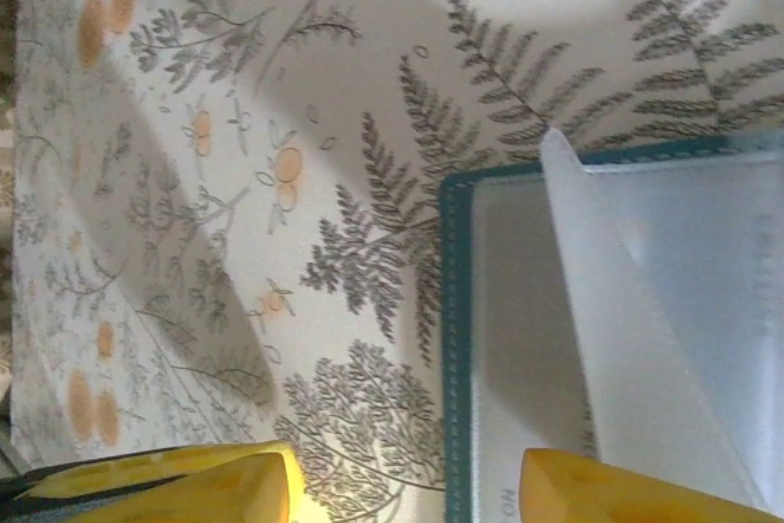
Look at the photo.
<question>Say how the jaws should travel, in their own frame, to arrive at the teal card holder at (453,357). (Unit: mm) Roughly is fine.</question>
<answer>right 12 millimetres, up 0 millimetres, forward 37 millimetres</answer>
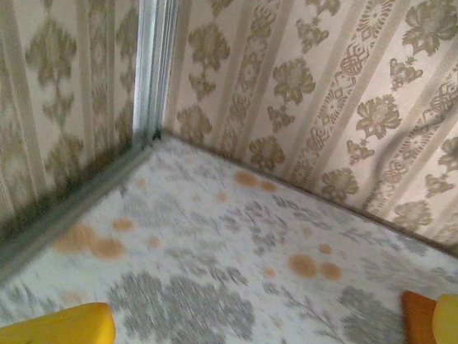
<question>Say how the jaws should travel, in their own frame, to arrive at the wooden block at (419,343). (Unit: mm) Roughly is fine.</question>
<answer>right 179 millimetres, down 248 millimetres, forward 194 millimetres</answer>
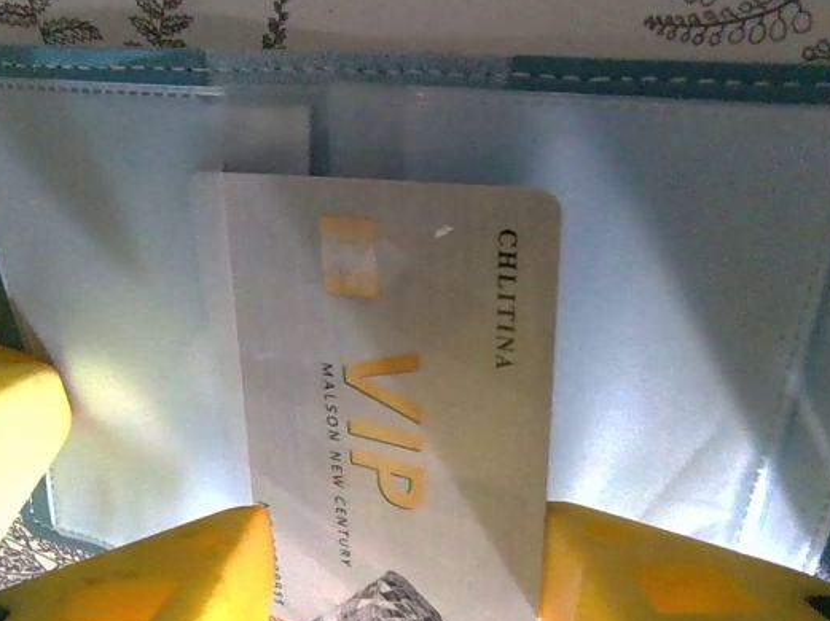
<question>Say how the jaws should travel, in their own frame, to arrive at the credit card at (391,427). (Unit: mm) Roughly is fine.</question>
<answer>left 2 millimetres, up 18 millimetres, forward 3 millimetres</answer>
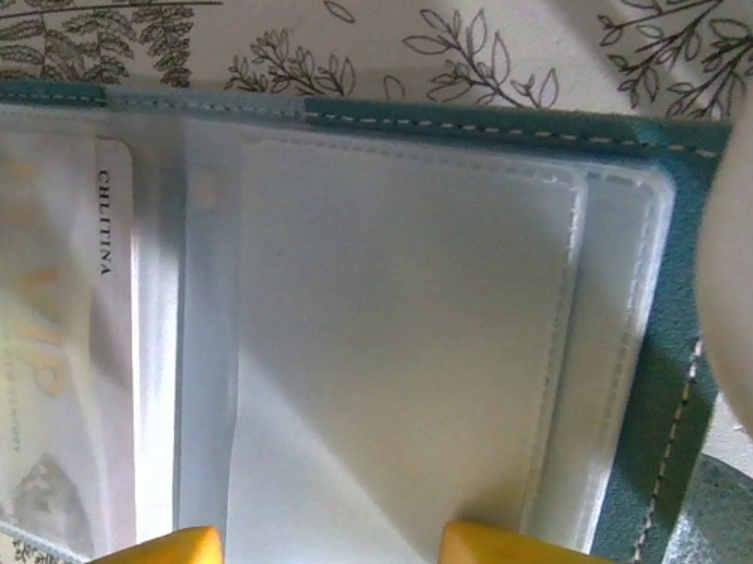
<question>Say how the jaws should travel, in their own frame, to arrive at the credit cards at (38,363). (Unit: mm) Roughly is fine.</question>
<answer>left 59 millimetres, up 17 millimetres, forward 33 millimetres</answer>
